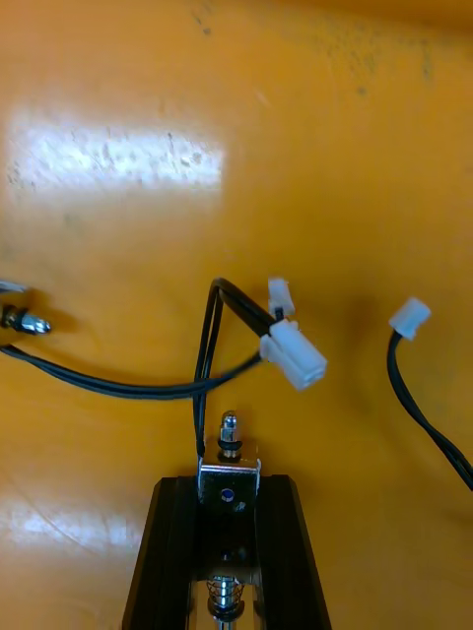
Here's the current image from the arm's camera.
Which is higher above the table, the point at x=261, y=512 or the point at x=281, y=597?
the point at x=281, y=597
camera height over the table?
9.7 centimetres
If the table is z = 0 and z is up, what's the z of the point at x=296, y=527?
2.1 centimetres
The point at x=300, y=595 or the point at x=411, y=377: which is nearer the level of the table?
the point at x=411, y=377
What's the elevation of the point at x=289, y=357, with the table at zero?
1.9 centimetres
